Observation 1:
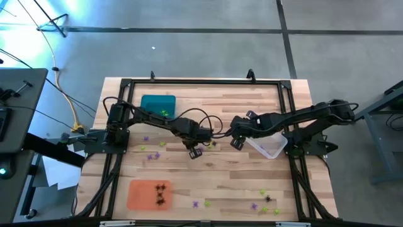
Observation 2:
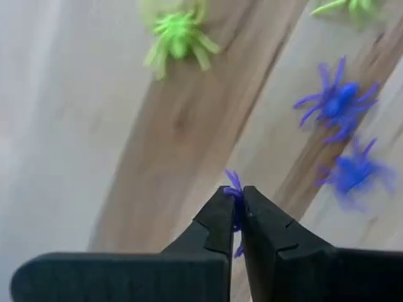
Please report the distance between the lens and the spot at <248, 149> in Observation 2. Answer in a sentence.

Its depth is about 12.0 cm.

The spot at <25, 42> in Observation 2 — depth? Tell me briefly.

Depth: 11.5 cm.

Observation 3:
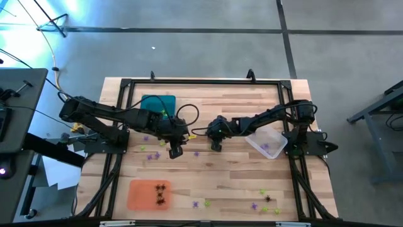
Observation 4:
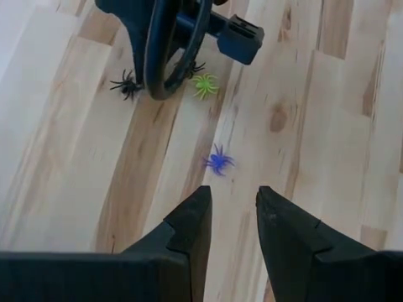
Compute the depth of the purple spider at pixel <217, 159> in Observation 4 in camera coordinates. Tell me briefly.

Maybe 28.8 cm.

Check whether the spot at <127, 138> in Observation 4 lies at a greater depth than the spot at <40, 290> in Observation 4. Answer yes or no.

yes

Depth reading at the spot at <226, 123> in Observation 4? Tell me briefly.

29.7 cm from the camera.

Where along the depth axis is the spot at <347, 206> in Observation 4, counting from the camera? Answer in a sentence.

The spot at <347, 206> in Observation 4 sits about 29.3 cm away.

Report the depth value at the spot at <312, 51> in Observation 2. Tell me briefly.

10.7 cm from the camera.

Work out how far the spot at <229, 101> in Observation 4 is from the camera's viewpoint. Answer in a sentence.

That's 30.2 cm.

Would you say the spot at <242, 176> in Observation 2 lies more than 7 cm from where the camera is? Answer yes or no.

yes

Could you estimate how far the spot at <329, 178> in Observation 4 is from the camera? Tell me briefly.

Close to 29.7 cm.

